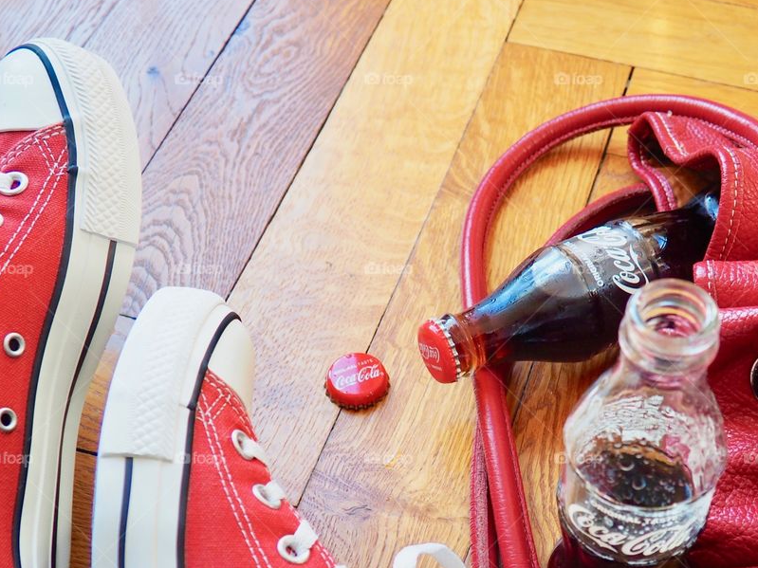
spatial distance the red bottle cap at pixel (438, 352) to the white rubber toe cap at pixel (15, 98) (millimeters) = 248
the red bottle cap at pixel (438, 352) long side (millimeters) = 30
